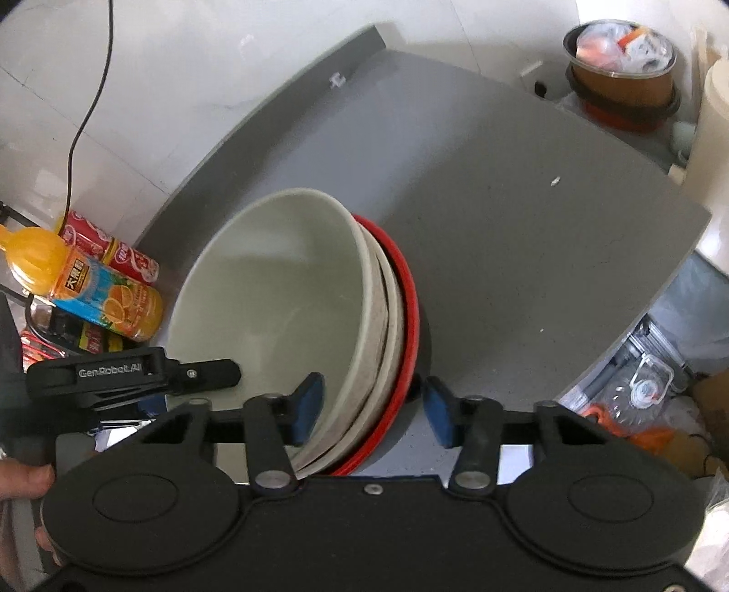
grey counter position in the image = [524, 237]
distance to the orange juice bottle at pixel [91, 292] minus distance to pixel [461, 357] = 10.9 centimetres
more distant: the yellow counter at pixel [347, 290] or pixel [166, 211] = Not found
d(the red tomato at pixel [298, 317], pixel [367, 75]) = Not in this picture
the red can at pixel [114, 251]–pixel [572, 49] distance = 87.4 centimetres
